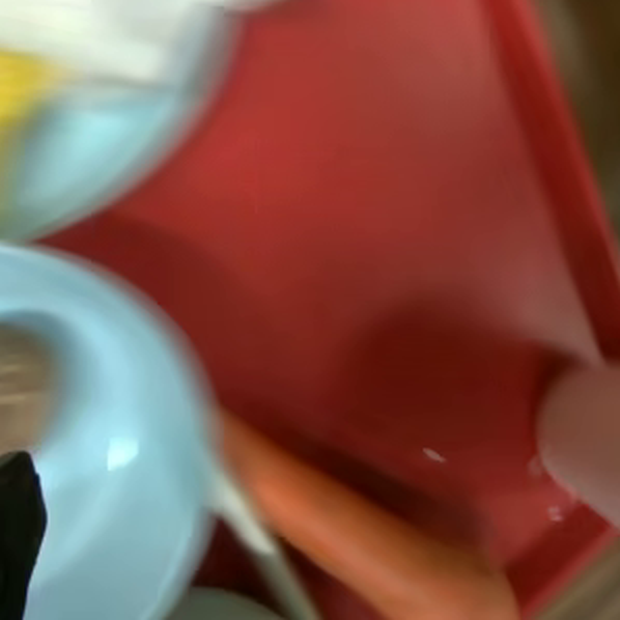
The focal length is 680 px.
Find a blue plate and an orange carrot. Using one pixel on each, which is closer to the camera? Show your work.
Blue plate: at (119, 154), depth ≈ 19.9 cm
Orange carrot: at (357, 536), depth ≈ 22.8 cm
Depths: 19.9 < 22.8
Answer: blue plate
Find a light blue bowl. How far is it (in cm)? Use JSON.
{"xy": [142, 390], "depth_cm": 20.2}
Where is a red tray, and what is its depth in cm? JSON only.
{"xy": [399, 144], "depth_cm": 25.8}
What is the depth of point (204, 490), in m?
0.184
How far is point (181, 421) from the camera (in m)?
0.190
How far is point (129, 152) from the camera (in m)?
0.198
